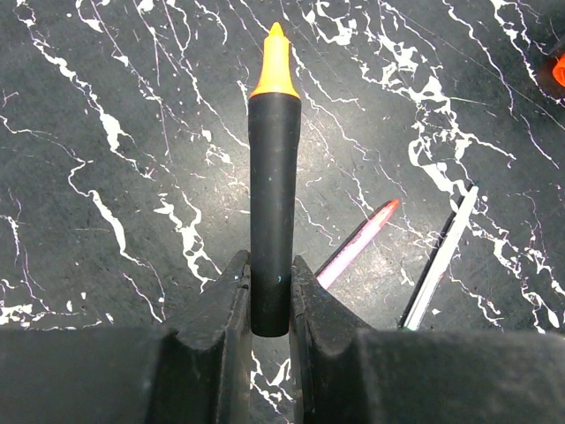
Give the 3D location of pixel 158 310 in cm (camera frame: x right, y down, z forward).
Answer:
(-8.8, 7.0, 26.7)

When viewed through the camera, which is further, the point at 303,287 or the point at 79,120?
the point at 79,120

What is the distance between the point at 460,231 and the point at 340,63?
0.16 meters

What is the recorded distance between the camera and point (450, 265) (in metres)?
0.30

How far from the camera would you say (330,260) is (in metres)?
0.28

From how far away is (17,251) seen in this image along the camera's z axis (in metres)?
0.26

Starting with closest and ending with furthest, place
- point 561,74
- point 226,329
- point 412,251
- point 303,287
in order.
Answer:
point 226,329, point 303,287, point 412,251, point 561,74

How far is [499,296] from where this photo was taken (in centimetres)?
29.9

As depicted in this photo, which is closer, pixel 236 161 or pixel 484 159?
pixel 236 161

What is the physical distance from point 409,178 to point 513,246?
101mm

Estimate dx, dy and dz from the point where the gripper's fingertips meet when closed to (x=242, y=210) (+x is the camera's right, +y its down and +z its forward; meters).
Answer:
(-0.025, -0.020, 0.131)

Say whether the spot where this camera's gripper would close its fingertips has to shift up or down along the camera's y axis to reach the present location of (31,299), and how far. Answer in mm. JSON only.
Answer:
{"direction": "down", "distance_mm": 41}

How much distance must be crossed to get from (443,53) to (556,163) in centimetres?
13.0

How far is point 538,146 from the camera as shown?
31.4 centimetres

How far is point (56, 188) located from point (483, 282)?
326mm

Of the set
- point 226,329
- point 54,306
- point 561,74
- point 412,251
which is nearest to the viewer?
point 226,329

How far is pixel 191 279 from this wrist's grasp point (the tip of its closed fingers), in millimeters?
140

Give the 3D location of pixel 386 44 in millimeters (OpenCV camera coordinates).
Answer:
(83, -133, 305)

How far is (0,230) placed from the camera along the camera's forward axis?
0.848ft

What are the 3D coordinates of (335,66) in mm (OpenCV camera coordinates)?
(42, -113, 298)

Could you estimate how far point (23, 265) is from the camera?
0.26m

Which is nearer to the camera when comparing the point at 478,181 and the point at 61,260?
the point at 61,260

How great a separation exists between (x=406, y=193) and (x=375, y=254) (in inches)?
2.10

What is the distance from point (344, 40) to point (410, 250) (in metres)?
0.17

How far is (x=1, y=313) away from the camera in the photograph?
0.26m

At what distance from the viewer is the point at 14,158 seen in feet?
0.86

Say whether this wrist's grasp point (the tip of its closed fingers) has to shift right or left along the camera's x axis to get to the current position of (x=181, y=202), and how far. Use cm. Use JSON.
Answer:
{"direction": "left", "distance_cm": 6.9}
